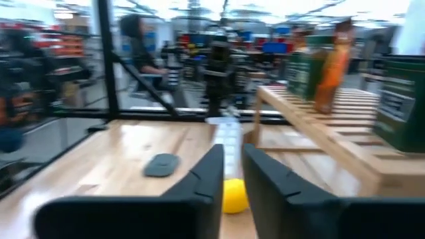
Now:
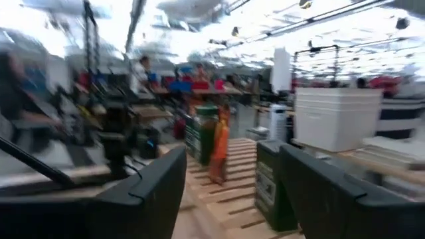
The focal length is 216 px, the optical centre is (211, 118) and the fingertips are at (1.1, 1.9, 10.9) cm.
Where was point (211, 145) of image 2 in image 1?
[319, 76]
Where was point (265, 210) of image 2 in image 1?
[388, 130]
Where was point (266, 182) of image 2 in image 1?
[396, 100]
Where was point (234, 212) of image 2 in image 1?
[344, 133]
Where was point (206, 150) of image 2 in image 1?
[312, 82]
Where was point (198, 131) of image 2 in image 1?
[306, 61]
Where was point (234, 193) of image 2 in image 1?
[344, 121]
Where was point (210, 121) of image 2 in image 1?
[321, 51]
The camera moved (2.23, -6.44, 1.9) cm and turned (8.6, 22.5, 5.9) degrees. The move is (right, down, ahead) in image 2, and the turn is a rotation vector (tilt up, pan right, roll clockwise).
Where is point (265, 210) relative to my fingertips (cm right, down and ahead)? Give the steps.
Match in image 1: (388, 130)
Lens distortion: small
Without the rotation = (388, 130) rotated by (-8.6, -22.5, -5.9) degrees = (279, 147)
Shift in y = 147 − 210 = -63 px
Pixels from centre = 147 − 118 = 29 px
Depth = (focal length × move down − pixels from centre × move ahead) ÷ shift = (216 × (-6.44) − 29 × 1.9) ÷ (-63) = (-1391.04 − 55.1) ÷ (-63) = -1446.14 ÷ (-63) = 23.0 cm
Right of the camera = (x − centre x) × depth ÷ focal length = (265 − 211) × 23.0 ÷ 216 = 5.8 cm
Down from the camera = (y − centre y) × depth ÷ focal length = (210 − 118) × 23.0 ÷ 216 = 9.8 cm
Offset = (right, down, depth) − fingertips = (5.8, 9.8, 23.0) − (1.1, 1.9, 10.9) = (4.7, 7.9, 12.1) cm
Between the fingers? no
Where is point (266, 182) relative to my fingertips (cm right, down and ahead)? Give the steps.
Match in image 1: (396, 100)
Lens distortion: small
Without the rotation = (396, 100) rotated by (-8.6, -22.5, -5.9) degrees = (280, 122)
Shift in y = 122 − 182 = -60 px
Pixels from centre = 122 − 118 = 4 px
Depth = (focal length × move down − pixels from centre × move ahead) ÷ shift = (216 × (-6.44) − 4 × 1.9) ÷ (-60) = (-1391.04 − 7.6) ÷ (-60) = -1398.64 ÷ (-60) = 23.3 cm
Right of the camera = (x − centre x) × depth ÷ focal length = (266 − 211) × 23.3 ÷ 216 = 5.9 cm
Down from the camera = (y − centre y) × depth ÷ focal length = (182 − 118) × 23.3 ÷ 216 = 6.9 cm
Offset = (right, down, depth) − fingertips = (5.9, 6.9, 23.3) − (1.1, 1.9, 10.9) = (4.8, 5.0, 12.4) cm
Between the fingers? no
